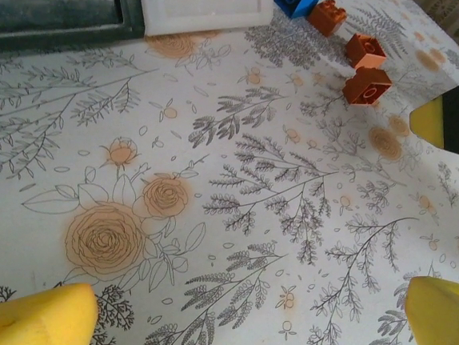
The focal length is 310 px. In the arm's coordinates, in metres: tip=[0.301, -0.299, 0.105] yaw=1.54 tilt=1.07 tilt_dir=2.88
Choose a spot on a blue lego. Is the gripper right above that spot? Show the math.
Blue lego: pixel (297, 3)
Spot straight below the gripper: (188, 332)
Gap right in the picture ≈ 0.083 m
Gap up in the picture ≈ 0.319 m
Picture right, in the arm's axes = (cos(yaw), sin(yaw)) = (cos(1.54), sin(1.54)) = (0.031, 1.000)
Picture up, in the arm's axes = (-sin(yaw), cos(yaw)) = (-1.000, 0.031)
Move = gap right * picture right + gap up * picture up = 0.083 * (0.031, 1.000) + 0.319 * (-1.000, 0.031) = (-0.316, 0.093) m
New position = tip + move = (0.301, -0.299) + (-0.316, 0.093) = (-0.015, -0.206) m
Length of the move = sqrt((-0.316)^2 + 0.093^2) = 0.329 m
Lined up (within 0.02 m)? 0.329 >= 0.02, so no
